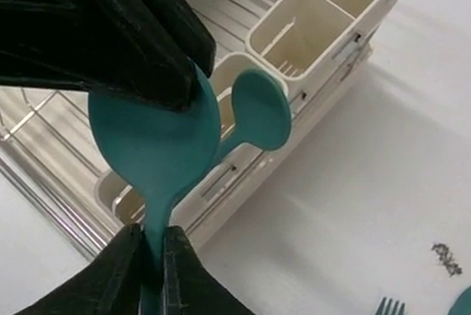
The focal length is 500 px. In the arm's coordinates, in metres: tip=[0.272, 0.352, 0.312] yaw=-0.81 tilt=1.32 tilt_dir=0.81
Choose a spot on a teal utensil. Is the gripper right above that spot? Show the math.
Teal utensil: at (260, 106)
Going straight down, the gripper lands at: (152, 236)
Error right in the picture: about 0.034 m
Error up in the picture: about 0.088 m
Picture right, in the arm's axes = (cos(yaw), sin(yaw)) = (cos(-0.81), sin(-0.81)) = (0.689, -0.724)
Picture up, in the arm's axes = (-sin(yaw), cos(yaw)) = (0.724, 0.689)
Move = error right * picture right + error up * picture up = 0.034 * (0.689, -0.724) + 0.088 * (0.724, 0.689) = (0.087, 0.036) m
Target = tip + move = (0.272, 0.352) + (0.087, 0.036) = (0.359, 0.388) m
Length of the move = sqrt(0.087^2 + 0.036^2) = 0.094 m
Lined up (within 0.02 m)? 0.094 >= 0.02, so no
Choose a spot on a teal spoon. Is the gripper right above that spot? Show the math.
Teal spoon: at (162, 151)
Going straight down, the gripper lands at: (152, 236)
Error right in the picture: about 0.005 m
Error up in the picture: about 0.021 m
Picture right, in the arm's axes = (cos(yaw), sin(yaw)) = (cos(-0.81), sin(-0.81)) = (0.689, -0.724)
Picture up, in the arm's axes = (-sin(yaw), cos(yaw)) = (0.724, 0.689)
Move = error right * picture right + error up * picture up = 0.005 * (0.689, -0.724) + 0.021 * (0.724, 0.689) = (0.019, 0.011) m
Target = tip + move = (0.272, 0.352) + (0.019, 0.011) = (0.291, 0.363) m
Length of the move = sqrt(0.019^2 + 0.011^2) = 0.022 m
Lined up (within 0.02 m)? 0.022 >= 0.02, so no
